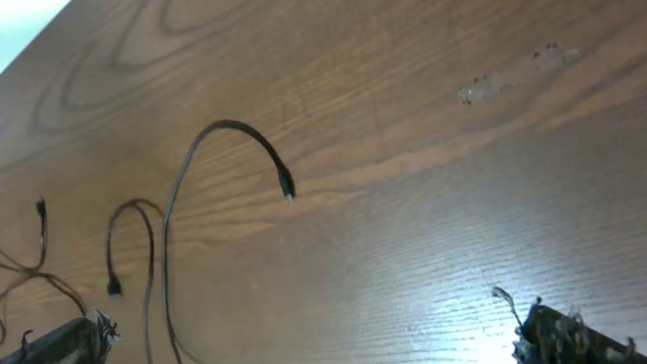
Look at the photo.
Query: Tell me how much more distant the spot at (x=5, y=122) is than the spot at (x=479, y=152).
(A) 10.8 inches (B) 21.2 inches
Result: (A)
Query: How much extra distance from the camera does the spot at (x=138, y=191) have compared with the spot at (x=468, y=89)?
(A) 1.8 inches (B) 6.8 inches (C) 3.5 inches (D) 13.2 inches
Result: (B)
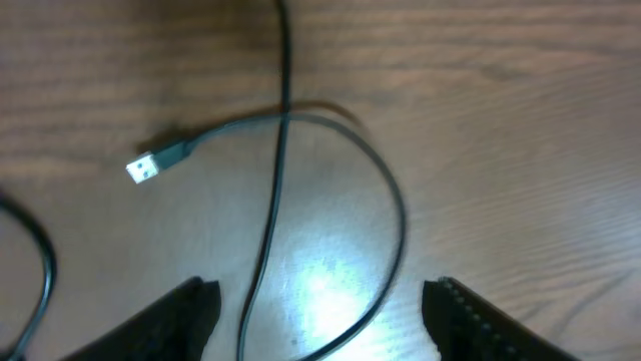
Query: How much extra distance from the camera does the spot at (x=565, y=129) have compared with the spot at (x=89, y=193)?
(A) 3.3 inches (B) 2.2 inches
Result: (B)
